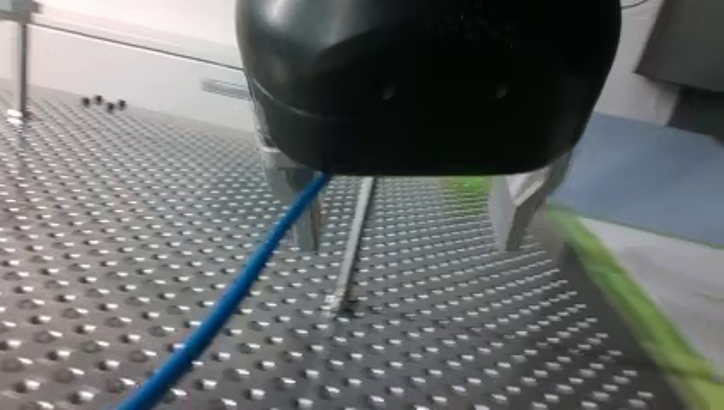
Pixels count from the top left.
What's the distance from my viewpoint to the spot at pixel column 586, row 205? about 750 mm
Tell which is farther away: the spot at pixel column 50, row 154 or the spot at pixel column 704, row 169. the spot at pixel column 704, row 169
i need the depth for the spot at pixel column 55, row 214 about 325 mm
